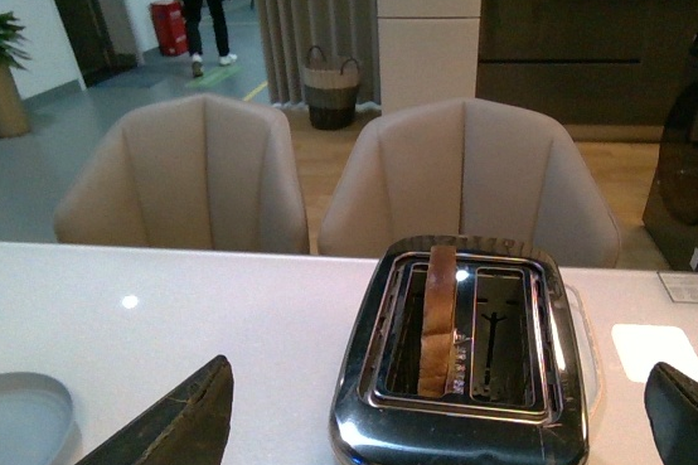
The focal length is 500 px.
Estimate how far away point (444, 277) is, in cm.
32.7
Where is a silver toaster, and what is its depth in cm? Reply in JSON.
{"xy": [466, 397], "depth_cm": 29.7}
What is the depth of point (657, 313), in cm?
66.0
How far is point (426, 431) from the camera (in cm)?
27.5
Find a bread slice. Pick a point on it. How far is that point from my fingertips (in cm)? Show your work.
Where the fingertips would meet: at (436, 376), depth ≈ 10.0 cm
Bread slice: at (437, 321), depth ≈ 31.0 cm
Forward = object depth - fingertip depth = 31.0 - 10.0 = 21.0 cm
Right of the fingertips ≈ 1.7 cm
Down from the fingertips ≈ 1.3 cm
Distance = √(forward² + right² + down²) = √(21.0² + 1.7² + 1.3²) = 21.1 cm
